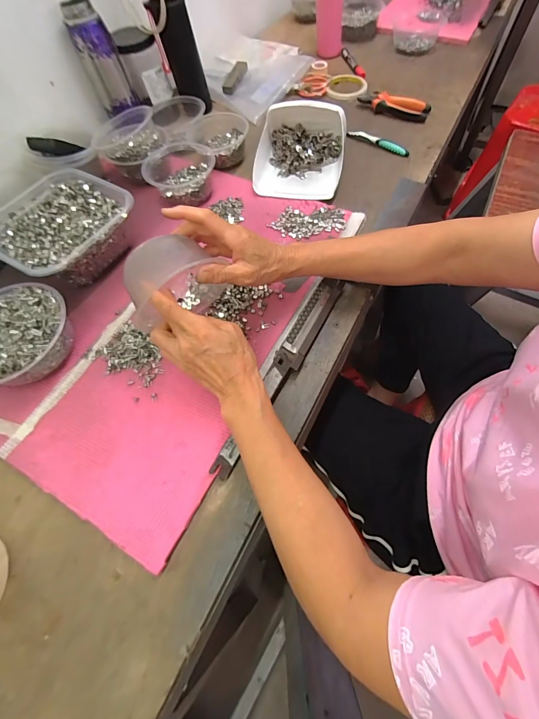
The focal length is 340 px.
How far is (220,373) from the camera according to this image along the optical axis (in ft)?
1.175

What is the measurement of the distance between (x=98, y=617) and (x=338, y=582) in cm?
22.9

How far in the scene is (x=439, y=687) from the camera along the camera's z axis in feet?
0.692

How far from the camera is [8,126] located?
0.537 metres

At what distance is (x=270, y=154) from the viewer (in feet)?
1.913

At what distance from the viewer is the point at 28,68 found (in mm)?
516

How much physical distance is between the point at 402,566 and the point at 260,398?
31.9cm

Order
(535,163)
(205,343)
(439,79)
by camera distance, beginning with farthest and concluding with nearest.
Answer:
(439,79) > (535,163) > (205,343)

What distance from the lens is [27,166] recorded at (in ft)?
1.776

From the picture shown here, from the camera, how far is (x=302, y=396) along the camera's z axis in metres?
0.424

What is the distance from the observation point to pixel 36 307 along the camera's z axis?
44.3 cm

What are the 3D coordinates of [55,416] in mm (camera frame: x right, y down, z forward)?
(-249, 58, 445)

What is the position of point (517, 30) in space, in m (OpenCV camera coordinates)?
(0.896, -1.188, 0.955)

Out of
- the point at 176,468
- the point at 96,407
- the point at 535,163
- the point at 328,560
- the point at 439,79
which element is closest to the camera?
the point at 328,560

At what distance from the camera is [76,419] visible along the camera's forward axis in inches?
17.37

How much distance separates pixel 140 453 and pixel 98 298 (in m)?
0.243

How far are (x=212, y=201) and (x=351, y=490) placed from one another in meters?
0.526

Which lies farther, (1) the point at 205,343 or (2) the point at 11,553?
(2) the point at 11,553

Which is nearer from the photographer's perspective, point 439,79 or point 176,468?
point 176,468

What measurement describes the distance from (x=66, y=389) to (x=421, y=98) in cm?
84.0

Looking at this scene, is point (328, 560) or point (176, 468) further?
point (176, 468)

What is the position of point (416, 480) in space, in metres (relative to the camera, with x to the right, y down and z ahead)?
(0.201, 0.154, 0.465)

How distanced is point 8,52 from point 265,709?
1.387m
